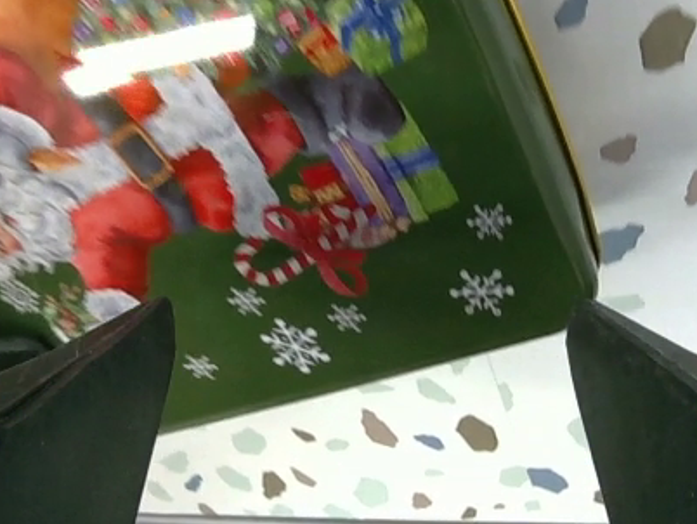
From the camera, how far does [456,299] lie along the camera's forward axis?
0.510ft

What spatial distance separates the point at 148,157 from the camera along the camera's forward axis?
150mm

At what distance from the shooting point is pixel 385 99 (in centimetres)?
12.9

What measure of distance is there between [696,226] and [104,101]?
156 millimetres

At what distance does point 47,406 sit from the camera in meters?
0.095

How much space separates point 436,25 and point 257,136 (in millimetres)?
44

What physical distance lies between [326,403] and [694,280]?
14.6 cm

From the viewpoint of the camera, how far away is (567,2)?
6.51 inches

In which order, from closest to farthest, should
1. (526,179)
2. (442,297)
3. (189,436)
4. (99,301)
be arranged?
(526,179) → (442,297) → (99,301) → (189,436)

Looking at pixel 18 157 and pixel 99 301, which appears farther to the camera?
pixel 99 301

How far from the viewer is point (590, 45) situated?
169 millimetres

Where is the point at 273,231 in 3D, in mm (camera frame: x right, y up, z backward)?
(-17, 7, -155)

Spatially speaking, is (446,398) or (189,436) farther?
(189,436)

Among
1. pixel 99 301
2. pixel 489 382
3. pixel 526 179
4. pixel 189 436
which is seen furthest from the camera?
pixel 189 436

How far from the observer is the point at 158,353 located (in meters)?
0.142

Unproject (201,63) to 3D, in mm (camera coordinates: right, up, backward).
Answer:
(-29, 39, -133)

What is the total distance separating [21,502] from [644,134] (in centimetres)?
16.2

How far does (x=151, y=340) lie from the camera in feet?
0.452

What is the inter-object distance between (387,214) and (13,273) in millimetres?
104

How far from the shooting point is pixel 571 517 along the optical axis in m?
0.266

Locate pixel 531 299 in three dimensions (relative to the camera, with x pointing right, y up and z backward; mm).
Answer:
(41, -8, -152)

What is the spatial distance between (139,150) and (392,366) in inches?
3.13

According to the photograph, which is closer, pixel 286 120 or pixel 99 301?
pixel 286 120
